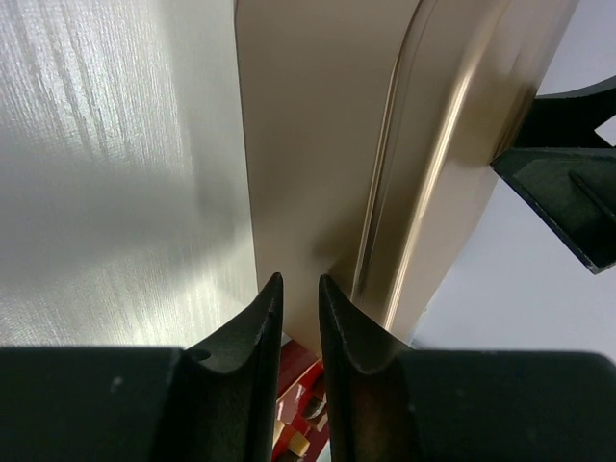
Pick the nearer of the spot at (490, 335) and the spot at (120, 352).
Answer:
the spot at (120, 352)
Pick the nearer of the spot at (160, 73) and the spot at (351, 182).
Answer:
the spot at (160, 73)
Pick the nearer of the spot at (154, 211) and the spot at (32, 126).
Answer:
the spot at (32, 126)
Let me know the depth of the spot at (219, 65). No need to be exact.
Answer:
about 0.11 m
